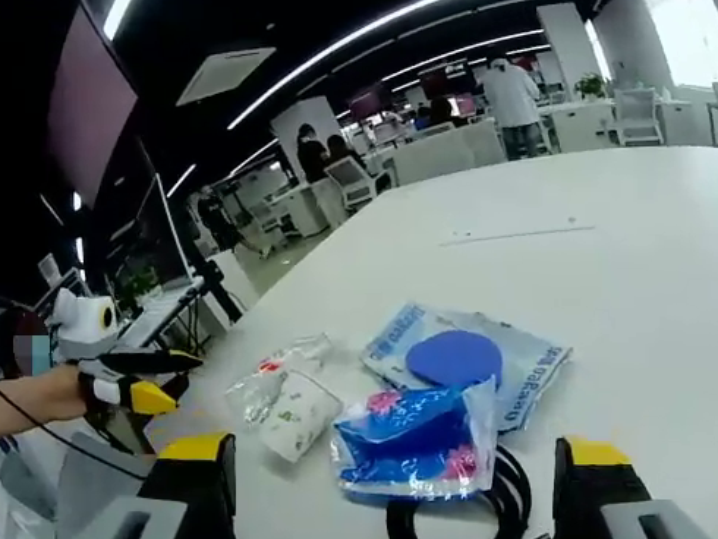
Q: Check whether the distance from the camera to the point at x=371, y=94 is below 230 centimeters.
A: no
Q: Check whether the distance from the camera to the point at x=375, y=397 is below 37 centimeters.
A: yes
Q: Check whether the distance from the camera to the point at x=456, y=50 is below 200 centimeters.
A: no
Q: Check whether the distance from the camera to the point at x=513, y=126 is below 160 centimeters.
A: no
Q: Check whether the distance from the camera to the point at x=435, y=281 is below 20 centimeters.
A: no
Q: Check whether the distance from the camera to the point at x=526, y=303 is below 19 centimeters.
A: no
